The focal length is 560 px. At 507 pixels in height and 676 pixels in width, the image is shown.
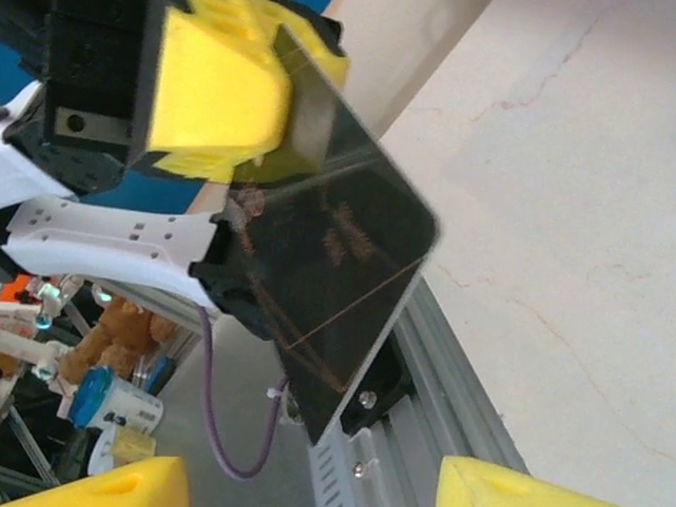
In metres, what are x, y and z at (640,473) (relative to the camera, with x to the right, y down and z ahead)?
(0.133, 0.097, 0.249)

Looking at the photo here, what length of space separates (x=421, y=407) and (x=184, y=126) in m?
0.30

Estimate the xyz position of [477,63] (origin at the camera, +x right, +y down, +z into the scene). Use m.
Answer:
(0.137, -0.187, 0.575)

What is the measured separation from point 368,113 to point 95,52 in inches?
22.22

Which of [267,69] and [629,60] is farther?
[629,60]

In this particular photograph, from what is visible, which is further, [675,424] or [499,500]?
[675,424]

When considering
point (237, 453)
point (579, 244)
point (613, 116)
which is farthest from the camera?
point (237, 453)

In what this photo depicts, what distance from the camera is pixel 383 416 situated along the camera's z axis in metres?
0.41

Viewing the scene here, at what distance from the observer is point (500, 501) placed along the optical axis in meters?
0.07

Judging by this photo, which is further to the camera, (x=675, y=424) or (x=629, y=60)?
(x=629, y=60)

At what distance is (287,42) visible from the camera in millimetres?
137

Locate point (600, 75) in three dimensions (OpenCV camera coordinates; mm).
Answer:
(185, -125, 413)

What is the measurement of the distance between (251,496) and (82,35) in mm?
437

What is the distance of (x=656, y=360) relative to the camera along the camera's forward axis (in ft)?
0.89

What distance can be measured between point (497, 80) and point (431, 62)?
198 mm

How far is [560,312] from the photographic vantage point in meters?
0.33

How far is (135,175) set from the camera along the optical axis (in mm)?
669

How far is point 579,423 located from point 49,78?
279 mm

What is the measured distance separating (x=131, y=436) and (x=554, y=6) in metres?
0.70

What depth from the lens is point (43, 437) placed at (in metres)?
3.40

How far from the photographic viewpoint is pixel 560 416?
0.970 feet

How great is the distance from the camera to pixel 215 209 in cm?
73.9

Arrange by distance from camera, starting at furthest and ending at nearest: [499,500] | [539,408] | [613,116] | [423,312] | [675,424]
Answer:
1. [423,312]
2. [613,116]
3. [539,408]
4. [675,424]
5. [499,500]
